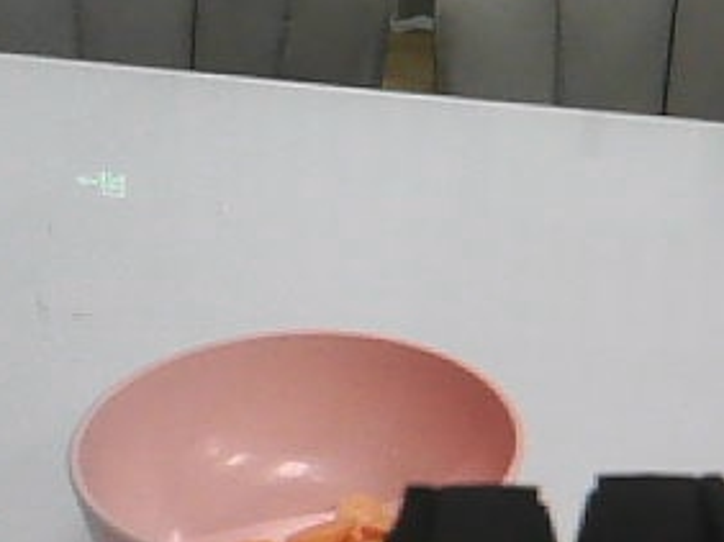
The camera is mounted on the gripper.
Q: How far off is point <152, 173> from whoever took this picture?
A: Its depth is about 31 inches.
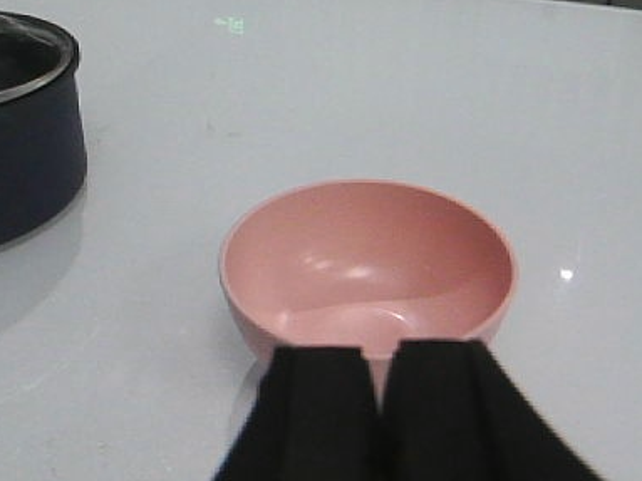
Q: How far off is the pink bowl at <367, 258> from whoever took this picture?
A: Its depth is about 17 inches.
